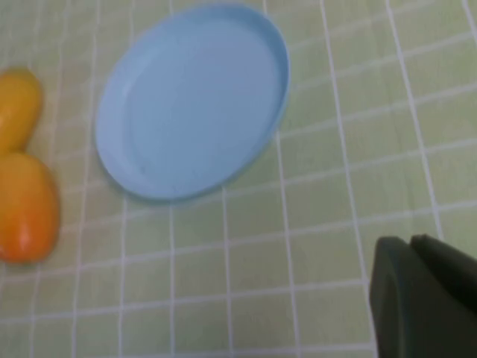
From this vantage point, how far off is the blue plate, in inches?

about 16.3 inches

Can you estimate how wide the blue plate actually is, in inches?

about 7.7 inches

